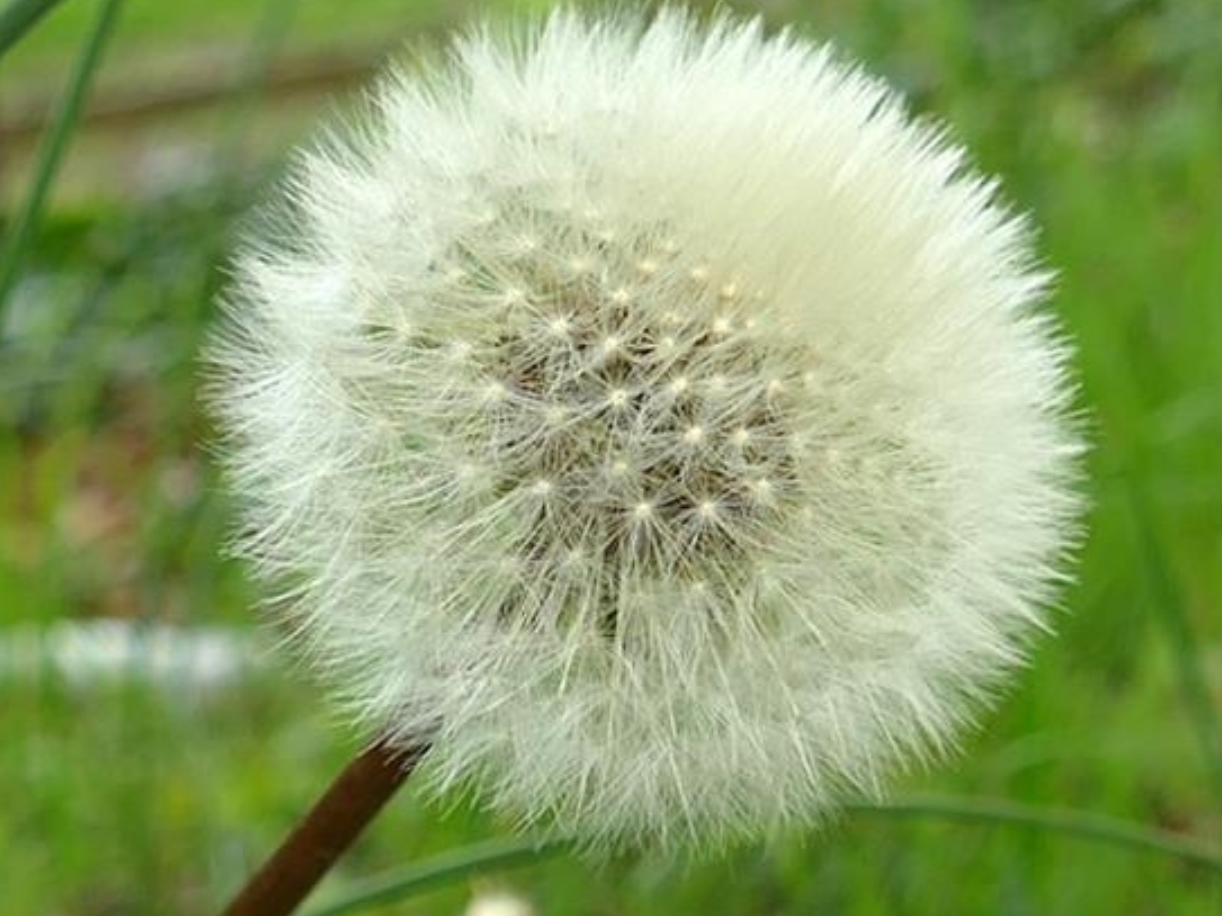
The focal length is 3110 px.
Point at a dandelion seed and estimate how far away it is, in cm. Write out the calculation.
Position in the image: (617, 543)
Edge pixels: (286, 199), (1016, 658)
Span in pixels = √((1016 - 286)² + (658 - 199)²) = 862 px
Real span ≈ 5.1 cm
Distance from the camera = focal length · real span / span in pixels = 3110 · 5.1 / 862 = 18.4 cm
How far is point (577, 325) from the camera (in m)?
0.185
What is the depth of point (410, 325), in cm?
18.6
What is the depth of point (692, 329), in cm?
18.4
